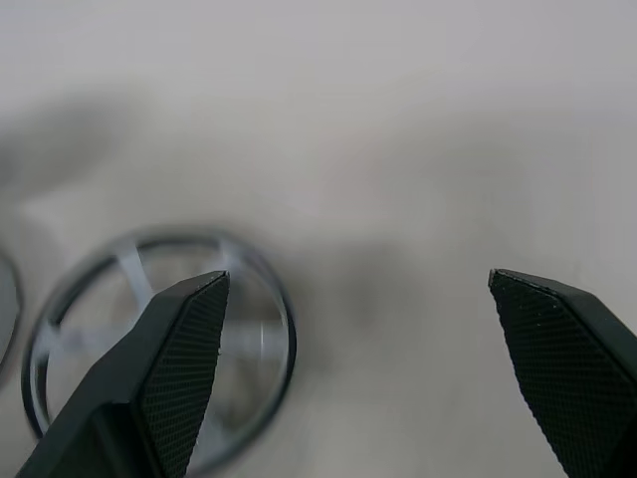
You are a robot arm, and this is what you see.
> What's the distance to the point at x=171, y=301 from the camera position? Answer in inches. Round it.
I'd estimate 3 in.
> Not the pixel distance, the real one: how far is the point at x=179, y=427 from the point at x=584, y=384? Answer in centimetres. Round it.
About 7 cm apart.
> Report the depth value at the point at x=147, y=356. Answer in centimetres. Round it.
It's roughly 6 cm from the lens.
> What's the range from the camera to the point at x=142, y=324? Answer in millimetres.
It's about 69 mm away.
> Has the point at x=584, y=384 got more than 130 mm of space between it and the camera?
Nope.
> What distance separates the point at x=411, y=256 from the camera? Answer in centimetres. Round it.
The camera is 14 cm from the point at x=411, y=256.
